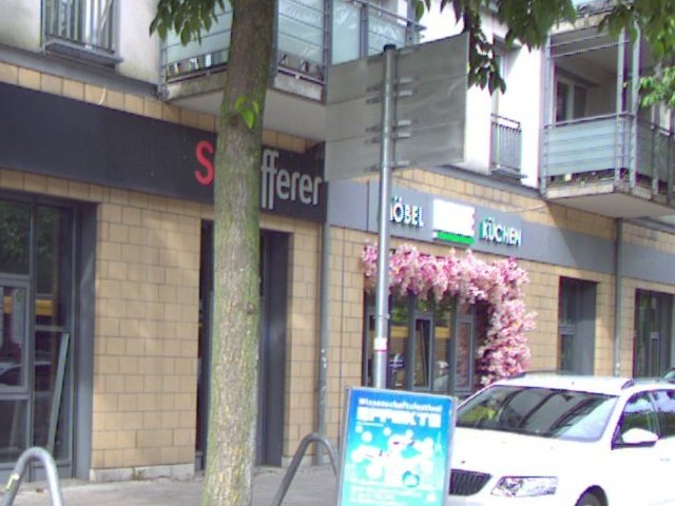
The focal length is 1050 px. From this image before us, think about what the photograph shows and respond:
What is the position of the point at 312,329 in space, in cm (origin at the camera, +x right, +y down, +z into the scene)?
(-34, 96, 1421)

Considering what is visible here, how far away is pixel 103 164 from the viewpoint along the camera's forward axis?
11.0 meters

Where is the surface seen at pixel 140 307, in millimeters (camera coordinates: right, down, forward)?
(-2163, 559, 11622)

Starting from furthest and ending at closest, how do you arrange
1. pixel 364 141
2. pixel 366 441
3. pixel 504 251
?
pixel 504 251, pixel 364 141, pixel 366 441

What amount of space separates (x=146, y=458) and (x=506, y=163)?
9942 millimetres

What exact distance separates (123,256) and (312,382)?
3.74 metres

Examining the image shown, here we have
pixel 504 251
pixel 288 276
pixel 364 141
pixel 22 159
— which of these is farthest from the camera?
pixel 504 251

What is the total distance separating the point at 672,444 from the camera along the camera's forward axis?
396 inches

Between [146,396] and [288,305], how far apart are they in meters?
2.89

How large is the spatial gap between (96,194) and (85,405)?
2.23 m

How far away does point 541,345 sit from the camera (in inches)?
770

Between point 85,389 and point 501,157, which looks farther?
point 501,157

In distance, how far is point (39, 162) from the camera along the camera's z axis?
10.3 metres

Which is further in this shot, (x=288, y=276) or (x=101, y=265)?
(x=288, y=276)

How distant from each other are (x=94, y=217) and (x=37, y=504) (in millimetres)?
3414

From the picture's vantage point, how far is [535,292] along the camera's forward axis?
19.3 meters

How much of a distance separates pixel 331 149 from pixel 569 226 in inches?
539

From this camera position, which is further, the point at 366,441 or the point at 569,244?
the point at 569,244

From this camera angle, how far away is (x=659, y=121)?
24.3 metres

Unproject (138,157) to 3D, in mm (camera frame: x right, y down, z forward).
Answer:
(-2133, -1025, 11409)

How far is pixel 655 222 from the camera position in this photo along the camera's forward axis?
23.8 meters

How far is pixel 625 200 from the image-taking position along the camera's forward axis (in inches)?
816

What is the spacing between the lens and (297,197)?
45.3ft
